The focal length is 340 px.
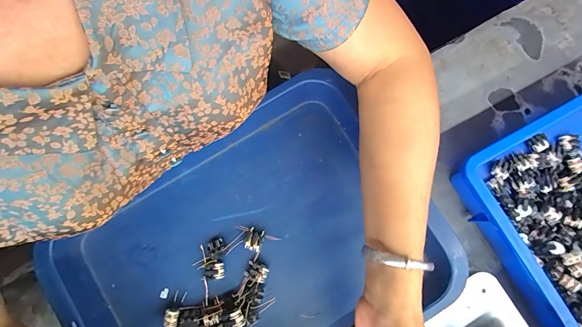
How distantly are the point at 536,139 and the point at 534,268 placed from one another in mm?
173

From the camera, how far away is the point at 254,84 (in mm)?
263

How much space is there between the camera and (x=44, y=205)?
0.711 ft

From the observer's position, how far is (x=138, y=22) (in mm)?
187

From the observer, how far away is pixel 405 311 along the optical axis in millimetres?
250

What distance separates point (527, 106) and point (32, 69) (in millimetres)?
527

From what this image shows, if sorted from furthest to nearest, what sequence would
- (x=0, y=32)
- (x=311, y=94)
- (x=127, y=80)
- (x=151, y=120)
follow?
(x=311, y=94) → (x=151, y=120) → (x=127, y=80) → (x=0, y=32)

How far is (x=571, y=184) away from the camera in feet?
1.308

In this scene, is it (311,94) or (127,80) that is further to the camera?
(311,94)

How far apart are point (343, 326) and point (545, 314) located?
21.3 centimetres

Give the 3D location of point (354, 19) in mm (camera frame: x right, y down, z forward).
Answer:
(46, -105, 245)

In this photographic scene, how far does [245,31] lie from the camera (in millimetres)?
230

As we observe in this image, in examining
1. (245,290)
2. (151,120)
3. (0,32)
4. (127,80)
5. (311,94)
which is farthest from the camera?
(311,94)

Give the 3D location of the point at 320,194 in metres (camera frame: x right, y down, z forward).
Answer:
(0.034, 0.037, 0.396)

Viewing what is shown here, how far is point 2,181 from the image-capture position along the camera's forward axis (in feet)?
0.645

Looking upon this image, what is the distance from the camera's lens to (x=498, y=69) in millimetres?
459

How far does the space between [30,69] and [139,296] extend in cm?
29.0

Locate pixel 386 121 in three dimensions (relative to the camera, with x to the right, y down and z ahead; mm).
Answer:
(78, -35, 277)

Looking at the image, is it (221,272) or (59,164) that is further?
(221,272)

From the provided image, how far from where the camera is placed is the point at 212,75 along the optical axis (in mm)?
233

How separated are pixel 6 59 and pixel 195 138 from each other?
131 millimetres

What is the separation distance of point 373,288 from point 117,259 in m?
0.290

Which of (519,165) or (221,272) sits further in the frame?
(519,165)
